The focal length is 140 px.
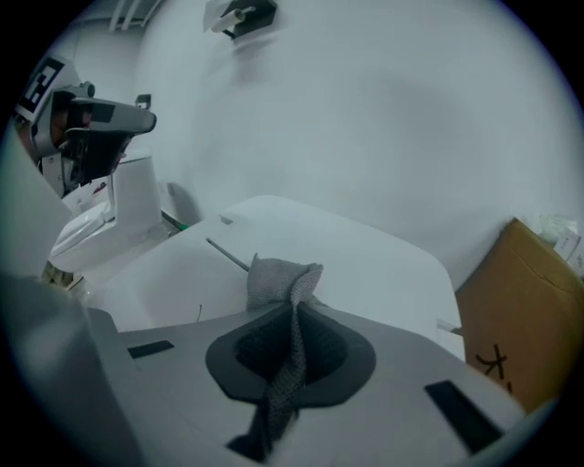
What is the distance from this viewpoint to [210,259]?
148 mm

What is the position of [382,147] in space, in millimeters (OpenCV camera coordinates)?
(190, -188, 239)

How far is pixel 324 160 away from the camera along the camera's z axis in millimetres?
315

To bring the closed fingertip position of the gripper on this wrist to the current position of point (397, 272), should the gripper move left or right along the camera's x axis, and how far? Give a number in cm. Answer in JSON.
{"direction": "right", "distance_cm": 14.4}

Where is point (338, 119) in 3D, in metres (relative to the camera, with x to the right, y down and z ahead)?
(0.098, -0.262, 0.251)

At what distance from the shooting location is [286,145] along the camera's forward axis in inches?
13.26

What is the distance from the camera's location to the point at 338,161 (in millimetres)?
301

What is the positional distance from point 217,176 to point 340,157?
1.598 feet

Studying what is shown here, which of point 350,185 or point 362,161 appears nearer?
point 362,161

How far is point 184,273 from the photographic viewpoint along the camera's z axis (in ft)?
0.417

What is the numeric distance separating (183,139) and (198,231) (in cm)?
70.7

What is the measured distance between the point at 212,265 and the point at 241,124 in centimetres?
45.6

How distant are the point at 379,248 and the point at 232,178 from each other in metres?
0.524

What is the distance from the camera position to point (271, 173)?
40.0 cm

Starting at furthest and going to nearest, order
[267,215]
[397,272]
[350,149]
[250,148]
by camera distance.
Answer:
[250,148], [350,149], [267,215], [397,272]

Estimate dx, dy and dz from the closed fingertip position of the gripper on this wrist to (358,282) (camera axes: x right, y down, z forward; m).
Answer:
(0.078, 0.001, 0.036)

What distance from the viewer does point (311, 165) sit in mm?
335

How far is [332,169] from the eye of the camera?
0.316 metres

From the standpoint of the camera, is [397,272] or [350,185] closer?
[397,272]

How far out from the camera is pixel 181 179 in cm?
65.6

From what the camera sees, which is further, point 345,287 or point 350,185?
point 350,185

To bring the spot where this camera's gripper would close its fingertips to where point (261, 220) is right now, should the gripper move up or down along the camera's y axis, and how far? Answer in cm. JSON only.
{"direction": "up", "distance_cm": 7.7}

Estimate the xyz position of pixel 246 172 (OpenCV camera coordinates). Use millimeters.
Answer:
(-166, -214, 441)

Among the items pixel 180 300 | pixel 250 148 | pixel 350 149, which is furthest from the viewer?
pixel 250 148

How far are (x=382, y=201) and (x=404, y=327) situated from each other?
279 millimetres

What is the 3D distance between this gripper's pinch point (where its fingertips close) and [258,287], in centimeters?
2.9

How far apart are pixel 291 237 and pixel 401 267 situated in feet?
0.539
